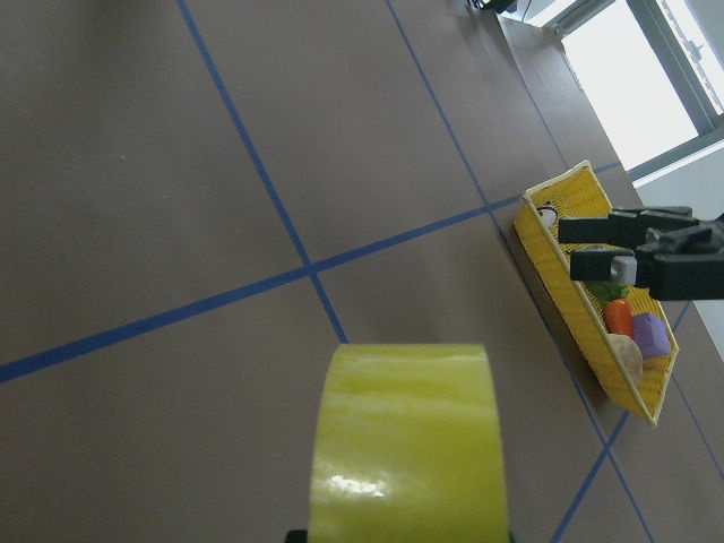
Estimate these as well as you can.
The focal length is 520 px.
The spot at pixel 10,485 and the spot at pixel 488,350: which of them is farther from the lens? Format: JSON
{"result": "spot at pixel 488,350"}
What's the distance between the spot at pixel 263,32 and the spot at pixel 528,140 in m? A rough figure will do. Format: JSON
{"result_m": 0.56}
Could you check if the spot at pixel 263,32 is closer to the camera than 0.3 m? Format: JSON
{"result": false}
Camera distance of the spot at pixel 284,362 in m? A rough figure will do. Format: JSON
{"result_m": 0.45}
